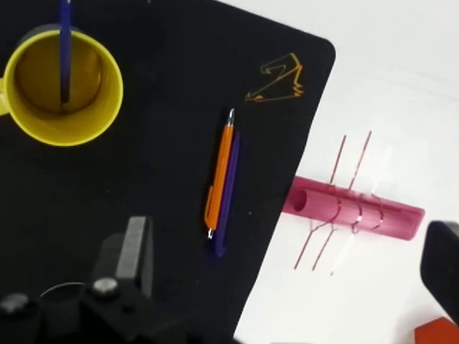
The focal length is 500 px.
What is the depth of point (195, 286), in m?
0.549
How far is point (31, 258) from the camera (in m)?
0.487
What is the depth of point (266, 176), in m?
0.527
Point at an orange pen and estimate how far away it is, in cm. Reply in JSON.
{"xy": [213, 206], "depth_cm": 51.0}
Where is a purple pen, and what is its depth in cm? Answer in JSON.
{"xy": [236, 141], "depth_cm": 49.9}
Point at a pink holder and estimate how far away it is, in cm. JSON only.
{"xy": [326, 203], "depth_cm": 53.5}
